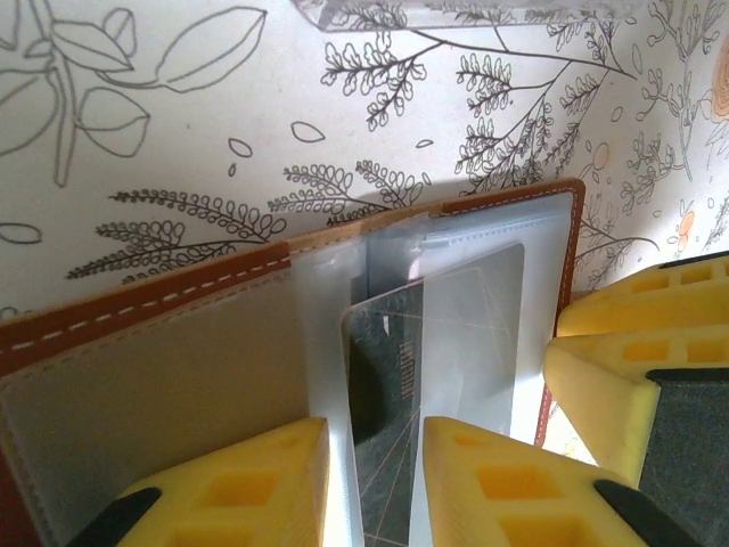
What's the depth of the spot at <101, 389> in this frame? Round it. 3 in
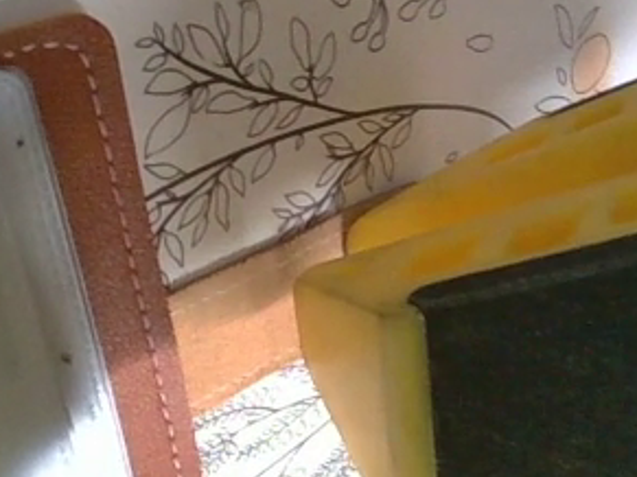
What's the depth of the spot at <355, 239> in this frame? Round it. 5 in
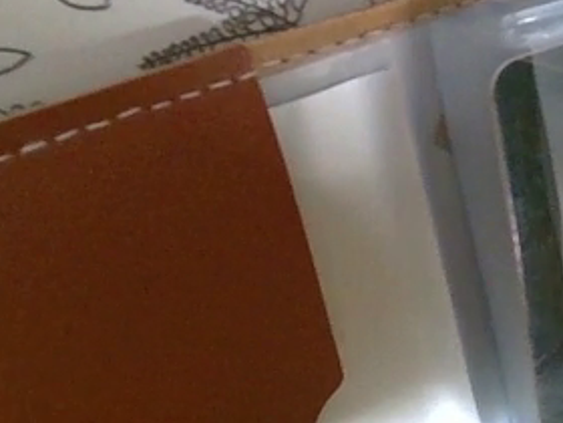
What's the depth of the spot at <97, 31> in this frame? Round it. 3 in
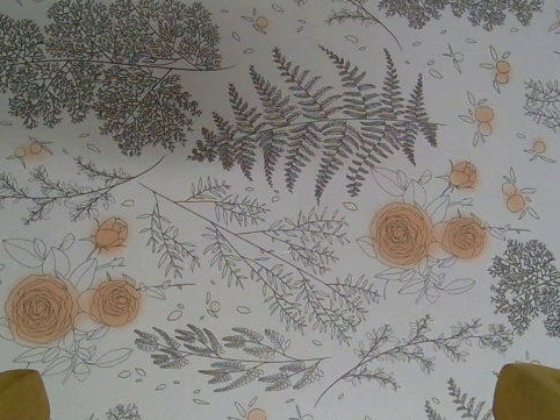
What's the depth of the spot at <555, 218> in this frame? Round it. 12 in
